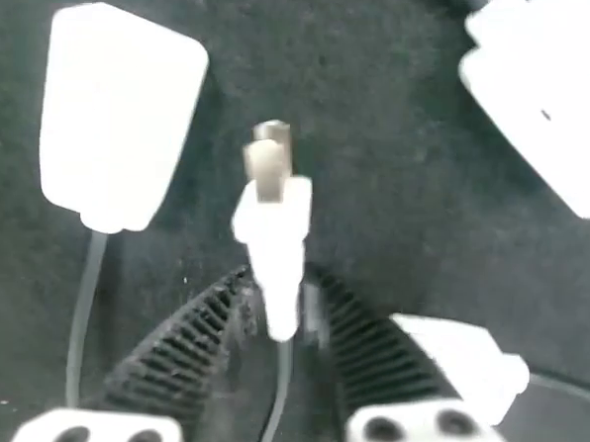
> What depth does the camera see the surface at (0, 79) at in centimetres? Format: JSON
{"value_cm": 11.5}
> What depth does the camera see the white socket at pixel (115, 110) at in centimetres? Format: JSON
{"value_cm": 11.3}
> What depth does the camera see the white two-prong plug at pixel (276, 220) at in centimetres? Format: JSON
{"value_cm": 11.1}
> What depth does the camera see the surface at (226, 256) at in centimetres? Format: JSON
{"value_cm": 14.8}
